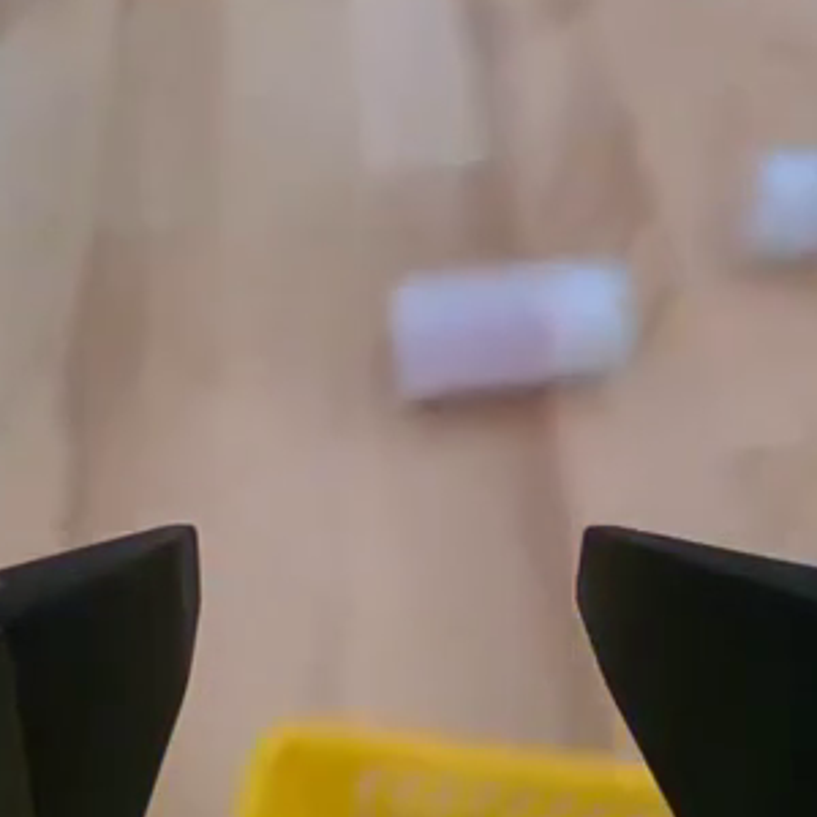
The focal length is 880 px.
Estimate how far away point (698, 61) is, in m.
0.319
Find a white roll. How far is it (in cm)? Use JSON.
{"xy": [507, 328], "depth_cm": 23.0}
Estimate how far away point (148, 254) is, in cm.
28.7
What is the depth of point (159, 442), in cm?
25.1
